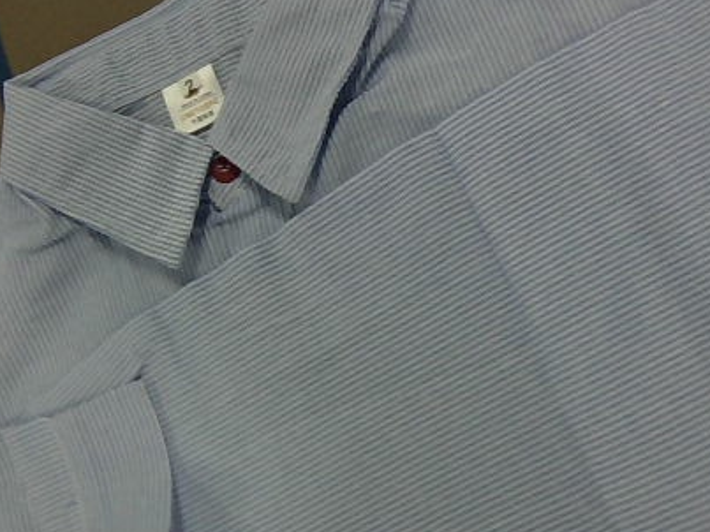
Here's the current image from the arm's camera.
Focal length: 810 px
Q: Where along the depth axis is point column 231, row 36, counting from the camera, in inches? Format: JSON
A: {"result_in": 13.6}
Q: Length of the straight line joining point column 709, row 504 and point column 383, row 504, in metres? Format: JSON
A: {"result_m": 0.113}
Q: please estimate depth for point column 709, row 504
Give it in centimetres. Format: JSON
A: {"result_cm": 27.0}
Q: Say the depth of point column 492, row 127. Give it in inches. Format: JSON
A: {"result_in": 12.0}
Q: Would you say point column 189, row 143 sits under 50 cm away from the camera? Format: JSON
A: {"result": true}
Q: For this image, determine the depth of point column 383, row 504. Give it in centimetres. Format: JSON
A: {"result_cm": 30.6}
